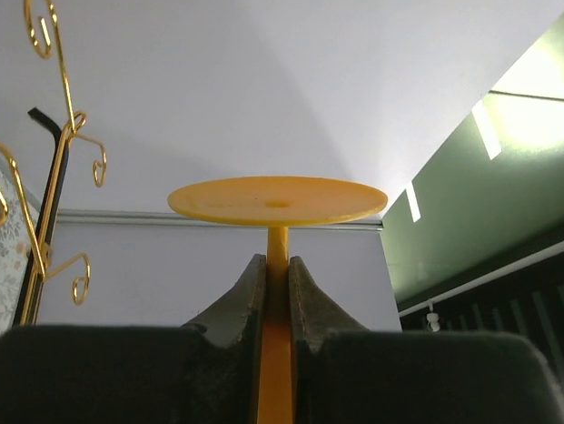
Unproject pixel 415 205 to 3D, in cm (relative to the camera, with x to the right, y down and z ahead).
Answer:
(55.7, -2.8, 146.9)

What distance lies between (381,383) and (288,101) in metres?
0.641

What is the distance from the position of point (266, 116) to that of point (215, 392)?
25.74 inches

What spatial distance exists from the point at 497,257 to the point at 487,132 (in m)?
1.150

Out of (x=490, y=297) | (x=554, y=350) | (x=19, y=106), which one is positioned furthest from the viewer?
(x=490, y=297)

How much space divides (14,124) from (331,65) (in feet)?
1.883

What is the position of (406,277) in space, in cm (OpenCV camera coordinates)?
(80.5, 42.6, 226.8)

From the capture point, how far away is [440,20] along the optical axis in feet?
1.713

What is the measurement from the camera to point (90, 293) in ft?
2.836

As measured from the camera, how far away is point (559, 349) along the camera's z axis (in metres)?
1.838

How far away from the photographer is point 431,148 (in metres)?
0.798

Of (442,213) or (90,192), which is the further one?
(442,213)

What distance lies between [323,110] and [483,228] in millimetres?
1387

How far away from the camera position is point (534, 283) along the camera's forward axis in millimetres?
1854

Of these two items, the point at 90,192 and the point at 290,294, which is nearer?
the point at 290,294

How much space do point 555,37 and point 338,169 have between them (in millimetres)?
571

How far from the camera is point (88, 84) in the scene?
22.29 inches

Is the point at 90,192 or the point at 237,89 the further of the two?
the point at 90,192

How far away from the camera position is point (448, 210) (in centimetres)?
152.3

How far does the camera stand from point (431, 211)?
1.525 metres

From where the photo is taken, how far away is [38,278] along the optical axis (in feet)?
0.937

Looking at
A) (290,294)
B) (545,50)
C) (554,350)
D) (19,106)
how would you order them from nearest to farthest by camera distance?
(290,294)
(19,106)
(545,50)
(554,350)

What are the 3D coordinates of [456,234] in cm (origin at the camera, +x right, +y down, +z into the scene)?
(86.0, 11.0, 172.8)
